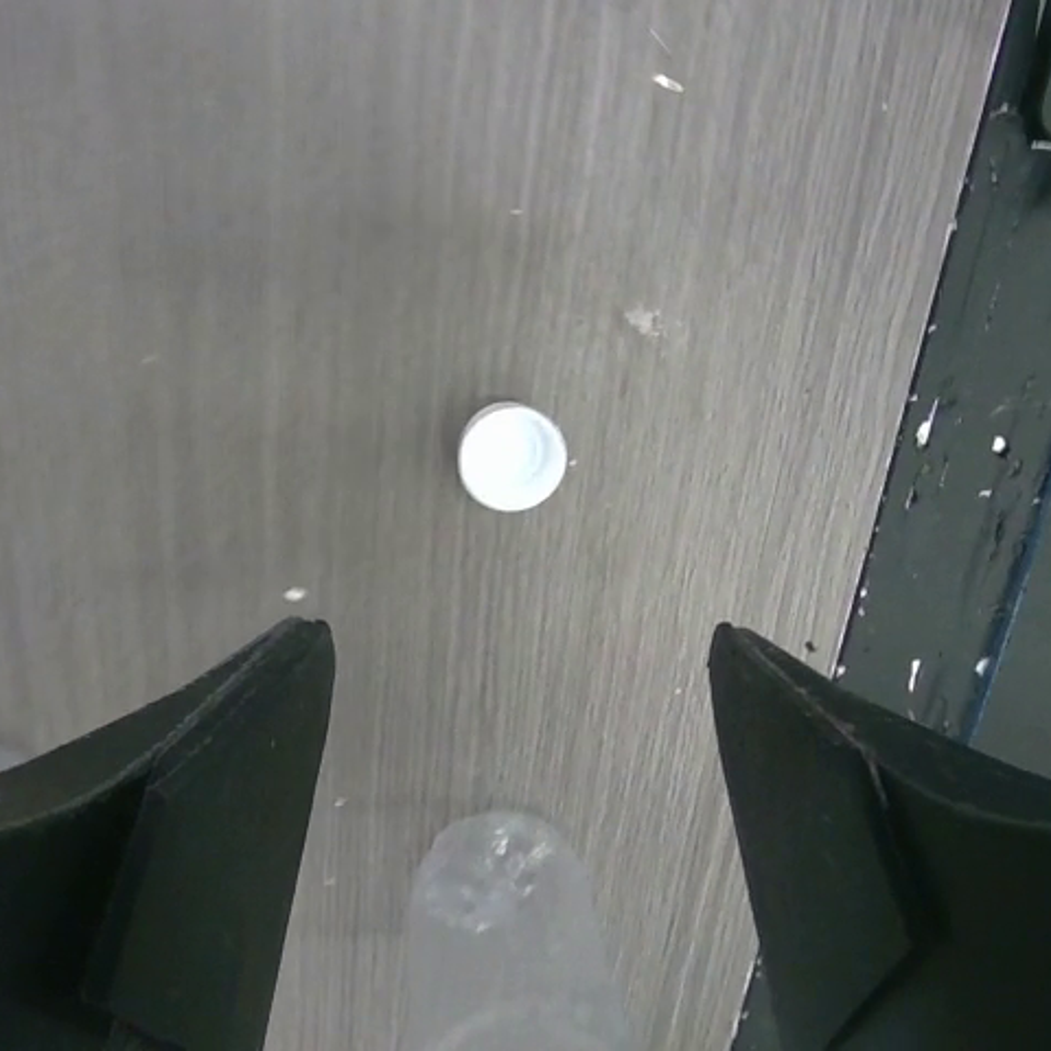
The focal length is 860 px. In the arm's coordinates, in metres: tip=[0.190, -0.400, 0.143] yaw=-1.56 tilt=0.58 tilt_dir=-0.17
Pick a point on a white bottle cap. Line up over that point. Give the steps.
White bottle cap: pixel (509, 447)
Spot straight below the gripper: (478, 481)
Error right in the image ≈ 0.009 m
Error up in the image ≈ 0.010 m
Image right, in the arm's axes = (cos(yaw), sin(yaw)) = (cos(-1.56), sin(-1.56)) = (0.011, -1.000)
Image up, in the arm's axes = (-sin(yaw), cos(yaw)) = (1.000, 0.011)
Move = error right × image right + error up × image up = 0.009 × (0.011, -1.000) + 0.010 × (1.000, 0.011) = (0.010, -0.009) m
New position = tip + move = (0.190, -0.400) + (0.010, -0.009) = (0.200, -0.409) m
Distance to move = √(0.010² + (-0.009)²) = 0.013 m
Lined up already (within 0.02 m)? 0.013 < 0.02, so yes
